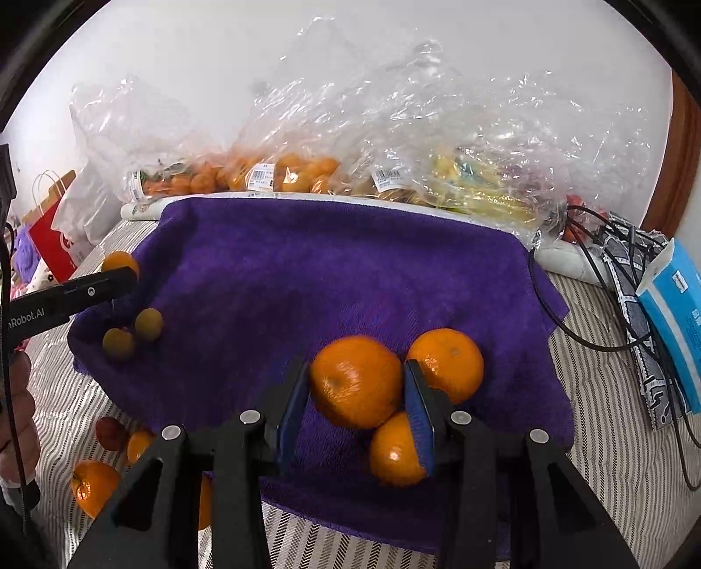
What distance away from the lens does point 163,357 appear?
0.156 m

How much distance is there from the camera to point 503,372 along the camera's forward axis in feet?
0.434

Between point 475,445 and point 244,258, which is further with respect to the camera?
point 244,258

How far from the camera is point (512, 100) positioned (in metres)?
0.183

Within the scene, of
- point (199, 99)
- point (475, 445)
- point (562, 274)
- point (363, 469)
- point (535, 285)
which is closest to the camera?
point (475, 445)

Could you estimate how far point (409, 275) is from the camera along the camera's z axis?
0.200 m

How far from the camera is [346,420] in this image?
0.100 metres

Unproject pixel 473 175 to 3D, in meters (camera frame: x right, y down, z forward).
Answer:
(0.109, -0.113, 0.215)

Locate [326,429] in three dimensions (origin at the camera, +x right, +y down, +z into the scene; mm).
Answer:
(-16, 68, 128)

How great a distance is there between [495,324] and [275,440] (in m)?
0.148

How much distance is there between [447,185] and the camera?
220 millimetres

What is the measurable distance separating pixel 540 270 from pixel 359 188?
18.5cm

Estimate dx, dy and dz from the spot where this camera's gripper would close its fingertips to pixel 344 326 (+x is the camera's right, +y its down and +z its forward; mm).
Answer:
(-9, -18, 44)

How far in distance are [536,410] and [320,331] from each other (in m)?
0.135

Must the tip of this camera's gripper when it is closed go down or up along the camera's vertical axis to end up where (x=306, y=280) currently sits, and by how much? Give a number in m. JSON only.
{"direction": "up", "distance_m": 0.049}

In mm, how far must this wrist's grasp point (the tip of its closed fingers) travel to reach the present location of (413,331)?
53

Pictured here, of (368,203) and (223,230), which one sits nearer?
(368,203)

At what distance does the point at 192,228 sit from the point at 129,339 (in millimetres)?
141

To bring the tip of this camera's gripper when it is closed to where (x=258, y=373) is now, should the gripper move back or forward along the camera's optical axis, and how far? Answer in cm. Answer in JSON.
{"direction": "forward", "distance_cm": 2.2}

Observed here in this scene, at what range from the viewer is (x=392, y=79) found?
234mm

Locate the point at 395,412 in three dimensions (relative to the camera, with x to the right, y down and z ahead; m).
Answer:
(0.018, 0.051, 0.112)

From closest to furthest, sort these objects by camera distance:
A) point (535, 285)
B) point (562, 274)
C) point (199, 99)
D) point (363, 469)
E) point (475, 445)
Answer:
point (475, 445), point (363, 469), point (535, 285), point (562, 274), point (199, 99)

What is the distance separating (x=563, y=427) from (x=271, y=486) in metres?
0.127

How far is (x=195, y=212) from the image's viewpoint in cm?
24.5

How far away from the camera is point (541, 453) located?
5.3 cm

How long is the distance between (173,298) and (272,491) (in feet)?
0.614

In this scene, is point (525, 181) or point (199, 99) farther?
point (199, 99)
